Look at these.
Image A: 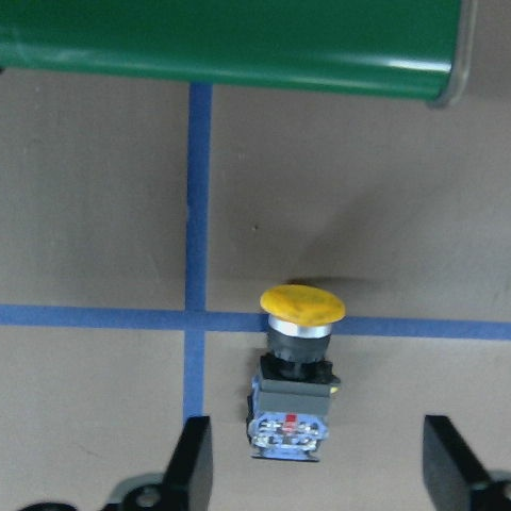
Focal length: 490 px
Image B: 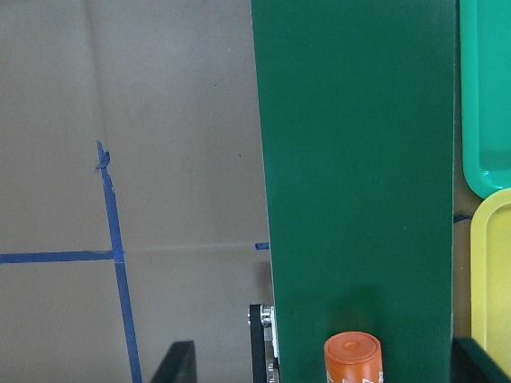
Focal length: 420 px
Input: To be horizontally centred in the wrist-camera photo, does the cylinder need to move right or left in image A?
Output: Left.
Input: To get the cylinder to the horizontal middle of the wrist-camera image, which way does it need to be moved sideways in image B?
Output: Left.
